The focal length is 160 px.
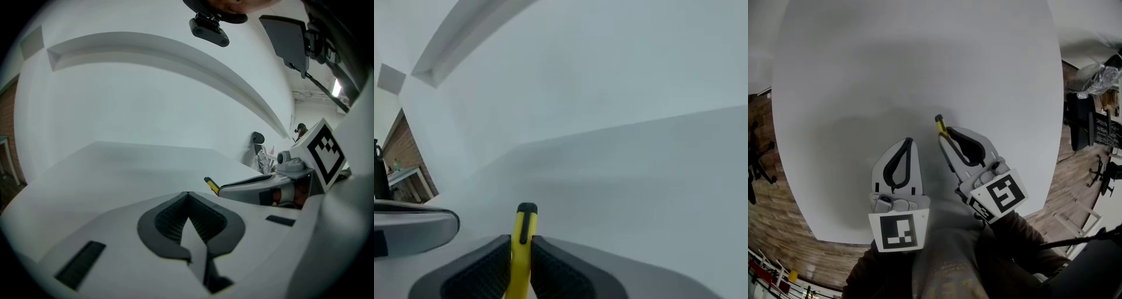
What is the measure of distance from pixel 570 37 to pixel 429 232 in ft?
2.213

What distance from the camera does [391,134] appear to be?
6.092ft

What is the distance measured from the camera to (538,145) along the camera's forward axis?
0.693 m

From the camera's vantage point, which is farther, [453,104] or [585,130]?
[453,104]

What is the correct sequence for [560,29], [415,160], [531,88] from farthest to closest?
[415,160] → [531,88] → [560,29]

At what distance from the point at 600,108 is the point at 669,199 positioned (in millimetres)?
451

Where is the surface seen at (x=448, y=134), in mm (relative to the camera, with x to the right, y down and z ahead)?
(-821, -123, 1038)

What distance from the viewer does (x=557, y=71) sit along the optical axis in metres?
0.625

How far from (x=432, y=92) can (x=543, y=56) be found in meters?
0.919

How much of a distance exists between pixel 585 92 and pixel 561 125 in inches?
6.79

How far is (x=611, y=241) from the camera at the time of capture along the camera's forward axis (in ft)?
0.649

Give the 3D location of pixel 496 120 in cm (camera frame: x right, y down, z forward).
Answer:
(-34.8, -15.9, 85.0)

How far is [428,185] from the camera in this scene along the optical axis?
1878 millimetres

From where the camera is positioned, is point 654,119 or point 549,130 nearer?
point 654,119

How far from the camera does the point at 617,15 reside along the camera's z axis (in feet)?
1.524

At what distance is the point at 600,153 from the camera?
451mm

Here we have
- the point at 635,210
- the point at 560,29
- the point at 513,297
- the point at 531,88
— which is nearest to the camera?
the point at 513,297

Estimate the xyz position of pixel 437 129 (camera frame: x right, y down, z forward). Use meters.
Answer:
(-0.867, -0.153, 0.979)

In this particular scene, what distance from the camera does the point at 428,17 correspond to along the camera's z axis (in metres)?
0.569

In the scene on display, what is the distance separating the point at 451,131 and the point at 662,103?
4.145 ft

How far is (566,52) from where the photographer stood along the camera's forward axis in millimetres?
582

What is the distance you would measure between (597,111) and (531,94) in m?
0.294

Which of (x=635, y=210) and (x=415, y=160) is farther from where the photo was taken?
(x=415, y=160)
